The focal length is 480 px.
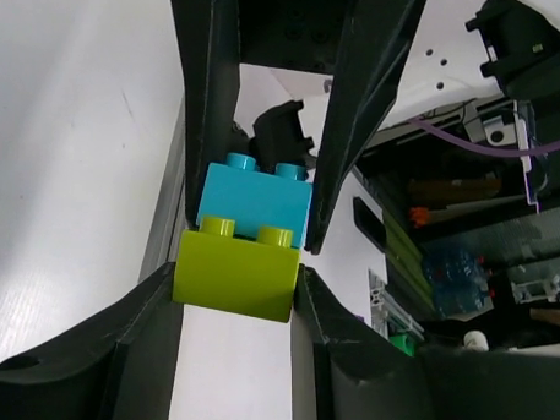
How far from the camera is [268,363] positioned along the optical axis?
0.61m

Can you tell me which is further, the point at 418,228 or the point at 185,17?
the point at 418,228

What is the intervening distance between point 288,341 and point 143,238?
274mm

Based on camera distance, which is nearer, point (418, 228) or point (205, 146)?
point (205, 146)

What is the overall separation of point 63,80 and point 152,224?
169 millimetres

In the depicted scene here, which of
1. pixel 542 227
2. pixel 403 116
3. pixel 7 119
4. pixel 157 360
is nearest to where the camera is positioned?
pixel 157 360

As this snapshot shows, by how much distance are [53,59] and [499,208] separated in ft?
13.86

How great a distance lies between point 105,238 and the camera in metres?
0.45

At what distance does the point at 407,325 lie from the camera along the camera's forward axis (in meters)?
1.09

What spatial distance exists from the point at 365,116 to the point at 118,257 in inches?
13.74

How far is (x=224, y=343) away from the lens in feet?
1.78

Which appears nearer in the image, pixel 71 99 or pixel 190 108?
pixel 190 108

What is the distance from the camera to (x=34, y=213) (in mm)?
391

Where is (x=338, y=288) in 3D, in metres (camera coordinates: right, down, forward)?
(0.103, 0.138, 0.854)

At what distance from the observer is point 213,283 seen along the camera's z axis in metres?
0.13

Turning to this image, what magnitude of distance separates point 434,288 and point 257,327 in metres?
3.98

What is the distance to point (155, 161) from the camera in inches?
21.34

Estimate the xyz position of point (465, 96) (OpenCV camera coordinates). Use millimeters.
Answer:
(174, -108, 469)

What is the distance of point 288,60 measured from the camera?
18.8cm

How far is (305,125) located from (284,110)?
0.03m

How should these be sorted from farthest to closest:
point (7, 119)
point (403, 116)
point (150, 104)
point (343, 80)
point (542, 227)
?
point (542, 227) → point (150, 104) → point (403, 116) → point (7, 119) → point (343, 80)

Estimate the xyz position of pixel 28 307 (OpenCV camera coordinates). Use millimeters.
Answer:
(-197, 77, 361)

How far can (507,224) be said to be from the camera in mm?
4147
